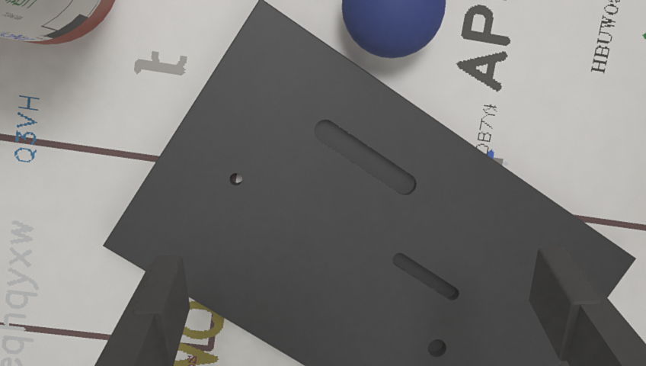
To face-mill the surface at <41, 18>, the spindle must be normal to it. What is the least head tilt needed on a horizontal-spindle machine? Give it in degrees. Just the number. 0
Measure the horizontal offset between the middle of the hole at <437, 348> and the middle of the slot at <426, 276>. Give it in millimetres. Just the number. 32
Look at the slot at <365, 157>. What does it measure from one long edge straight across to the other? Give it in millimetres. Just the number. 9
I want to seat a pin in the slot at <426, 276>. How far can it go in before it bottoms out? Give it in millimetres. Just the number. 5
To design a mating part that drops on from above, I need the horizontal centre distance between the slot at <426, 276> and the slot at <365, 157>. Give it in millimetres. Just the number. 55
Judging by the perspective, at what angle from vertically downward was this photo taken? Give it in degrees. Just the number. 10
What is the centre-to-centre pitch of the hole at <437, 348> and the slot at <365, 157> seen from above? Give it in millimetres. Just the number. 86
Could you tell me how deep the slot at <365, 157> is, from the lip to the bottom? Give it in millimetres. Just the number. 4
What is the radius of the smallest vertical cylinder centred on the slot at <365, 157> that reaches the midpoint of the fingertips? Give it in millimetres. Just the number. 26
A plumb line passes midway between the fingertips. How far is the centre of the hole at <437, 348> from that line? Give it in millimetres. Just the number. 73
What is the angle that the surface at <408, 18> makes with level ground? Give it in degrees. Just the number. 23
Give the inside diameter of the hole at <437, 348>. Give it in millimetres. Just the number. 8
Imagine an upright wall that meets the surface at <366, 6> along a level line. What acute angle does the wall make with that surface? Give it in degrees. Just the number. 49
